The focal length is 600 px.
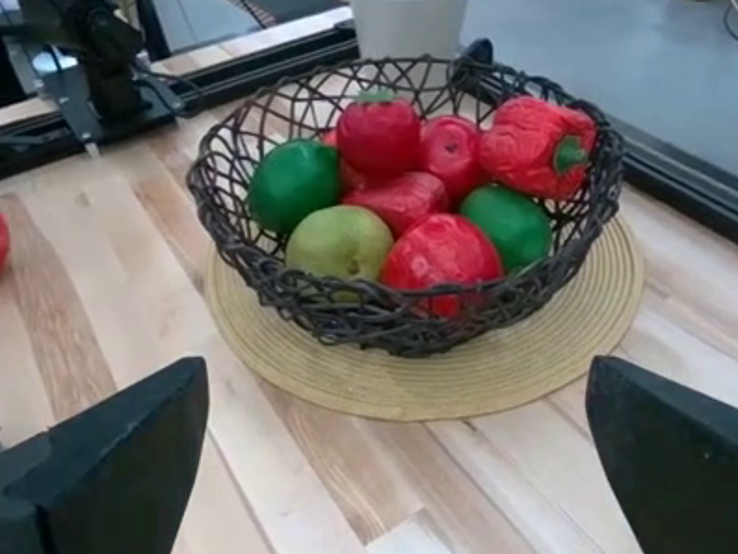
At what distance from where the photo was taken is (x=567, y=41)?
2.918m

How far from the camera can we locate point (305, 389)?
16.67 inches

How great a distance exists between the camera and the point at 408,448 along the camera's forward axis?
0.388m

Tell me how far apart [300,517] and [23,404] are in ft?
0.741

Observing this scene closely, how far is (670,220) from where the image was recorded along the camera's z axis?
54.6cm

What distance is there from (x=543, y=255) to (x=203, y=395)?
37.1 centimetres

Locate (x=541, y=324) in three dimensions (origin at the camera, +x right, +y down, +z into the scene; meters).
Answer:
(0.131, 0.036, 0.461)

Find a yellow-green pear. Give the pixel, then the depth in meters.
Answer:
(341, 238), 0.423 meters

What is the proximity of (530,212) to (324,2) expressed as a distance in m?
3.016

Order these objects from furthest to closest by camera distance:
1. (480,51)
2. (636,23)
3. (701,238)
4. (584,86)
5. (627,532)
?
(636,23), (584,86), (480,51), (701,238), (627,532)

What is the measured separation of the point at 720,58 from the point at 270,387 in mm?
2996

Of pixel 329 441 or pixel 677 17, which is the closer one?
pixel 329 441

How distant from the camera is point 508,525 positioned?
34.9cm

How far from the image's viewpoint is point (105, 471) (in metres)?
0.069

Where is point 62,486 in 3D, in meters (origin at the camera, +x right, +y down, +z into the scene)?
(-0.032, 0.022, 0.061)

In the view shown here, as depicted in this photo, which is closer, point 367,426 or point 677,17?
point 367,426

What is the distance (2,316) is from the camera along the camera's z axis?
1.605ft

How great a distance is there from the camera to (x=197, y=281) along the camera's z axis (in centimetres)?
51.0
